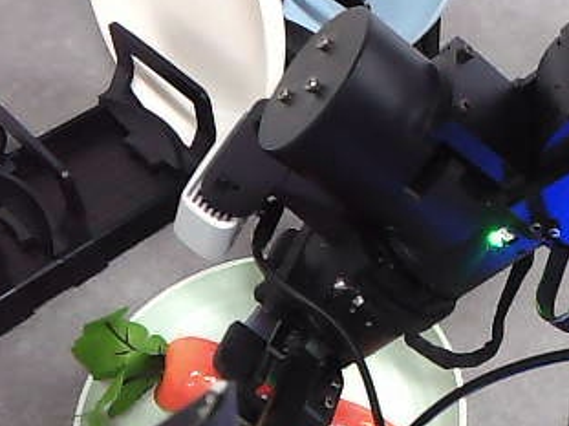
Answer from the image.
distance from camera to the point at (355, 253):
325 mm
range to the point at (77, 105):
669 mm
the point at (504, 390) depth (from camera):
460 mm
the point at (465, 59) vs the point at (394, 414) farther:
The point at (394, 414)
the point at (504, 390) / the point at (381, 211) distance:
212 mm
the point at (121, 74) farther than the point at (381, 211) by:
317 mm
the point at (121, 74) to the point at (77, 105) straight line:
71 mm
